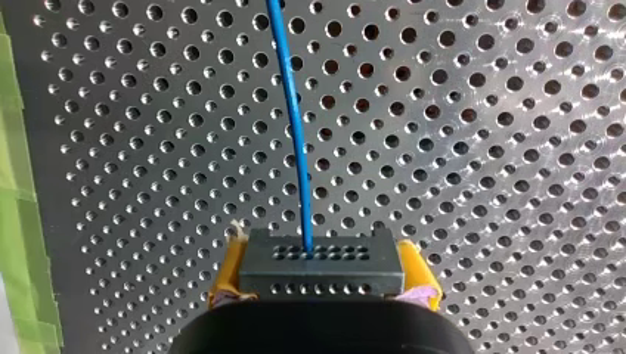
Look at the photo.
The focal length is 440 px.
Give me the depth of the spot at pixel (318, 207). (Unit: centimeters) 29.2 centimeters
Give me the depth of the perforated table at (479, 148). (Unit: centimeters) 26.2 centimeters
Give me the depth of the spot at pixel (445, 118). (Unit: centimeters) 25.6 centimeters
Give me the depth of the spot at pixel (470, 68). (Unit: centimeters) 24.2 centimeters
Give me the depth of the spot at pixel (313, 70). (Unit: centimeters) 25.2 centimeters
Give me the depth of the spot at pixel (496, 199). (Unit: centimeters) 27.7 centimeters
